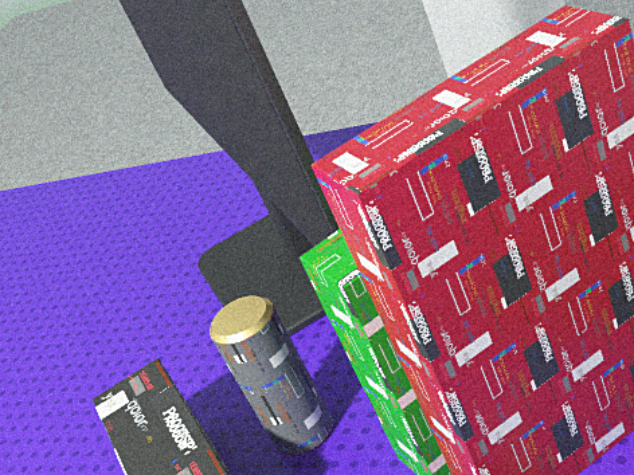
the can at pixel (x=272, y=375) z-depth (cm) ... 73.7
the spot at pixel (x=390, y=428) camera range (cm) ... 70.5
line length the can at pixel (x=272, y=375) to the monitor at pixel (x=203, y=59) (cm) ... 25.9
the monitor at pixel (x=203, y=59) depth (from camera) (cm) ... 78.4
